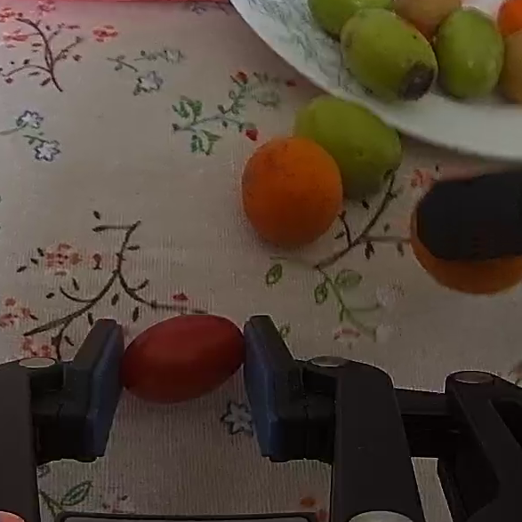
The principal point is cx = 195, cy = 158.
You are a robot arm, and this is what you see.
Where is the small round orange tangerine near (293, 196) located with respect to the camera? Answer as x, y, z in m, with axes x right, y down, z forward.
=> 0.029, 0.006, 0.183
